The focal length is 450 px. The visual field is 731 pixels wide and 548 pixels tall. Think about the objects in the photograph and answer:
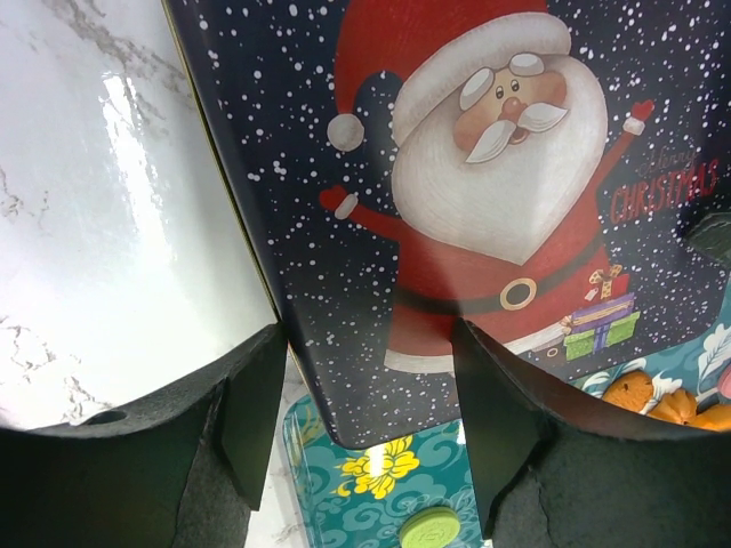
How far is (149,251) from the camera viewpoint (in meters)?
0.171

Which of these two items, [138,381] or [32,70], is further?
[138,381]

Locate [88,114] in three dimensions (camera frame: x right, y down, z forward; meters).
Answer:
(-0.092, -0.053, 0.144)

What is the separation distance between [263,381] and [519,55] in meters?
0.106

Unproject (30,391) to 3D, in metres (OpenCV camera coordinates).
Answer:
(-0.141, 0.047, 0.183)

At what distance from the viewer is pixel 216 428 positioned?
0.084 metres

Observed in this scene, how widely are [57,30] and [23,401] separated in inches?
5.72

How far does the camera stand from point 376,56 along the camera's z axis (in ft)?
0.337

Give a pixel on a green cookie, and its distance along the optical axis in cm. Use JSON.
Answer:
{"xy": [430, 531], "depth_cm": 30.6}

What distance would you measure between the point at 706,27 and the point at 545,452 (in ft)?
0.415

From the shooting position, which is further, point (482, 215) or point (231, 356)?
point (482, 215)

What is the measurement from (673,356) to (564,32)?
28.0 cm

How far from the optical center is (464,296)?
0.471 ft

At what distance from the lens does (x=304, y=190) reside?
11.3cm

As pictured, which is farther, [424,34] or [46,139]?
[46,139]

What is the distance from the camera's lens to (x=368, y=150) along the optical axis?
0.371ft

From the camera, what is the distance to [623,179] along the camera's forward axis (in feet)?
0.453

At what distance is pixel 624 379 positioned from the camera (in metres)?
0.296
